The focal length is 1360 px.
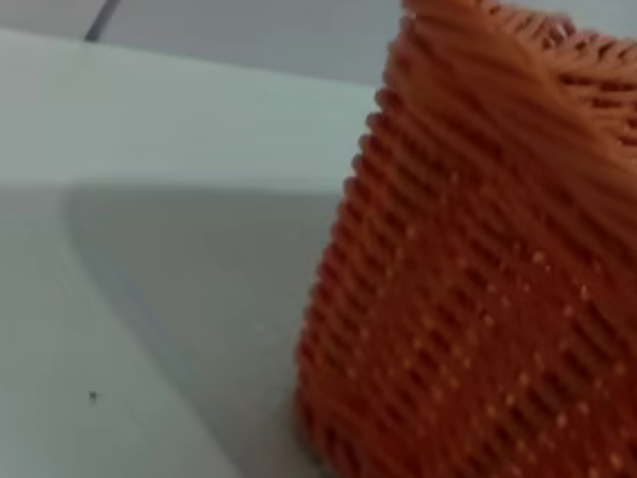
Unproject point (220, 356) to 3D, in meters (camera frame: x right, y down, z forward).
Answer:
(-0.022, 0.027, 0.309)

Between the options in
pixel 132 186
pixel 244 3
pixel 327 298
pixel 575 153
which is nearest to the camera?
pixel 575 153

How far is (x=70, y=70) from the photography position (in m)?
0.377

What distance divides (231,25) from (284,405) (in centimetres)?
16.4

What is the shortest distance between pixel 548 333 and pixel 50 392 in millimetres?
95

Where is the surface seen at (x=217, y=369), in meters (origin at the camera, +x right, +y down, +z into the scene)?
(-0.023, 0.029, 0.304)

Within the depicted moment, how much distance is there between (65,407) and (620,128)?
0.619 feet

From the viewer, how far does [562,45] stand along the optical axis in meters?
0.344

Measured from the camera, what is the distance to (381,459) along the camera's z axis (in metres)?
0.278

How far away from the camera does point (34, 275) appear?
0.289 metres

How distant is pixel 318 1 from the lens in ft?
1.490

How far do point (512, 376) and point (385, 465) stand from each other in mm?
42

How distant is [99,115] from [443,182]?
0.141 m

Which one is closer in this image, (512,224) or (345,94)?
(512,224)

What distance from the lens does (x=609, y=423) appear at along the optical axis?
0.236 m

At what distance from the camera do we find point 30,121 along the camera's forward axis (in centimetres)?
34.1

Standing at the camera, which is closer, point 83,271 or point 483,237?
point 483,237

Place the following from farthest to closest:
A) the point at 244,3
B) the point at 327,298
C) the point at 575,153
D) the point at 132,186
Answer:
the point at 244,3 > the point at 132,186 > the point at 327,298 > the point at 575,153

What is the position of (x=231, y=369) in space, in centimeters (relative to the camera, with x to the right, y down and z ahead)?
(-2.0, 3.0, 30.7)

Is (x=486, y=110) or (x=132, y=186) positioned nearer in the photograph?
(x=486, y=110)

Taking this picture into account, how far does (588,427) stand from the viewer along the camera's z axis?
23.8 centimetres

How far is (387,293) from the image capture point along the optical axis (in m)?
0.270

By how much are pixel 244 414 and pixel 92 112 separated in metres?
0.109
